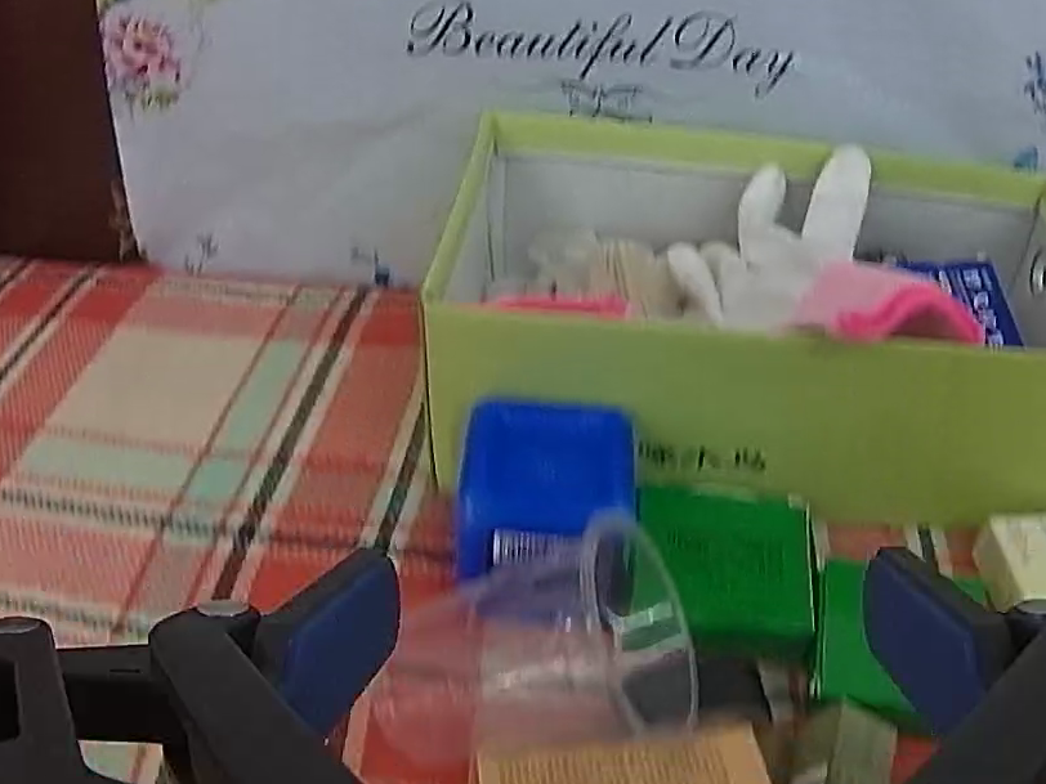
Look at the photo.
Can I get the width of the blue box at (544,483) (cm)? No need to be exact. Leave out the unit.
6
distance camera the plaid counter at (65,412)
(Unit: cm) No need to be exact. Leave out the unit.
36
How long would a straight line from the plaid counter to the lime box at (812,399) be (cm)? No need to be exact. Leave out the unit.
31
